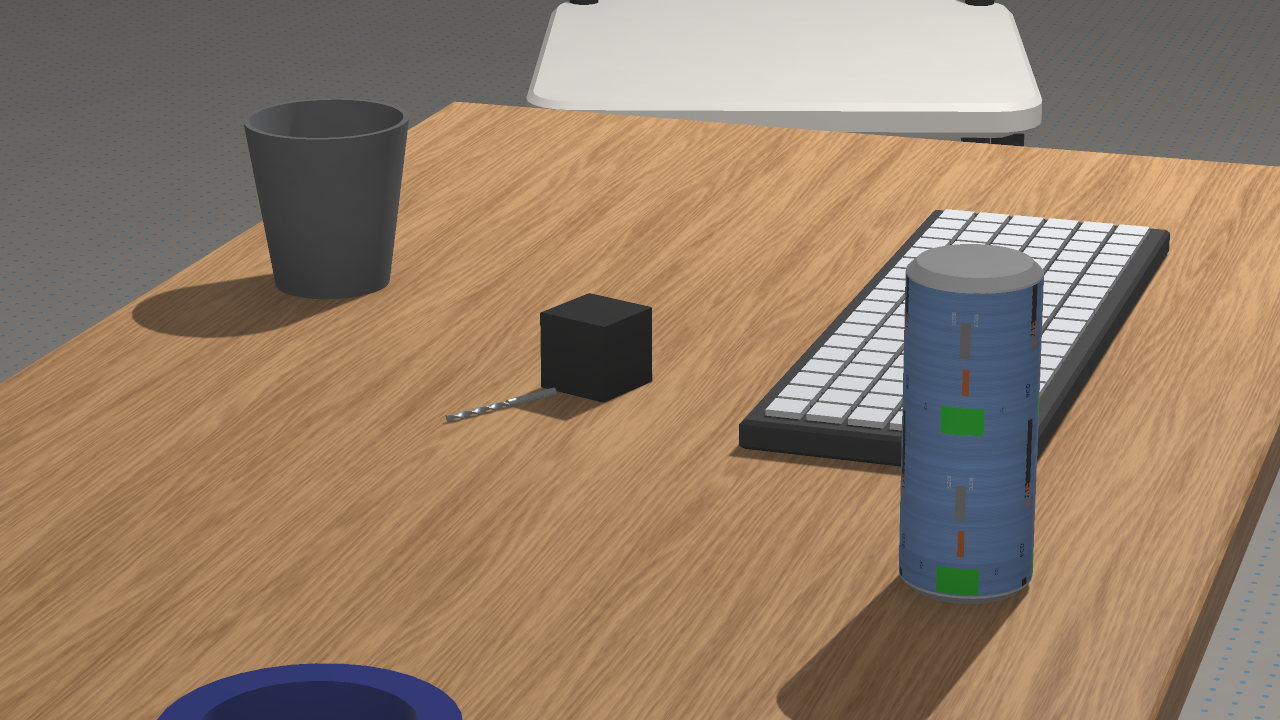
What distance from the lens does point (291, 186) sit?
1576 millimetres

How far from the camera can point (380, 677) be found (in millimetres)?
1104

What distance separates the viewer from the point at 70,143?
4.312m

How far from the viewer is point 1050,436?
1.393 m

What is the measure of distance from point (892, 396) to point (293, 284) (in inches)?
14.08

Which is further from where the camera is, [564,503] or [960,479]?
[564,503]

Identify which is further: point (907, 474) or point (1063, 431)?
point (1063, 431)

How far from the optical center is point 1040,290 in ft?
3.919

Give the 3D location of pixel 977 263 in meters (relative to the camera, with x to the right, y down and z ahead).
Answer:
(0.130, -0.037, 1.198)

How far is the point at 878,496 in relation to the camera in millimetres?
1334

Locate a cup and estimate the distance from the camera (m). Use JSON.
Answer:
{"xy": [329, 192], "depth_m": 1.575}

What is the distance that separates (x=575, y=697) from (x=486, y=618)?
8.1 centimetres

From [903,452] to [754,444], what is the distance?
0.171 m

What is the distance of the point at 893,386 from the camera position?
1418 mm

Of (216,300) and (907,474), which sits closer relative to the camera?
(907,474)

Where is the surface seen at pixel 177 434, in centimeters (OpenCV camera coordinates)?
(-20.9, 3.4, 141.2)

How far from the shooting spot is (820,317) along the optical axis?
1569 millimetres

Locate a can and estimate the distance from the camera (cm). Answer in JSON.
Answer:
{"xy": [970, 422], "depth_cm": 119.5}

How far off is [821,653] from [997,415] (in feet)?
0.374
